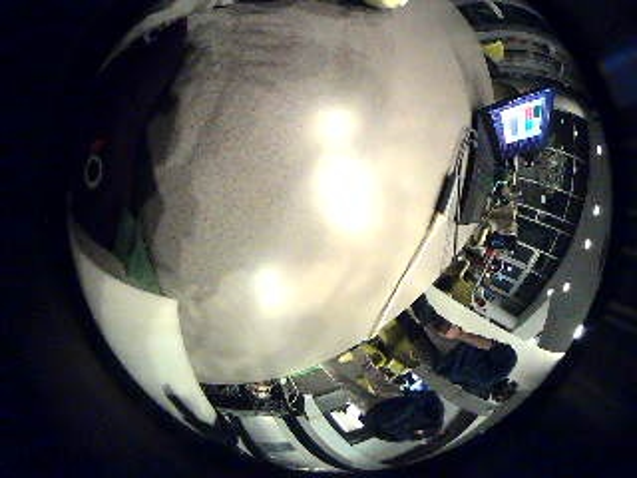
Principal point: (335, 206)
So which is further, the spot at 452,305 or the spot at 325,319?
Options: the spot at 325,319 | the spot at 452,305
the spot at 452,305
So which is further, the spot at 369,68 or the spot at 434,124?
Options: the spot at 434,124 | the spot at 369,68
the spot at 434,124
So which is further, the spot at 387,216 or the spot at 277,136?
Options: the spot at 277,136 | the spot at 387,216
the spot at 387,216
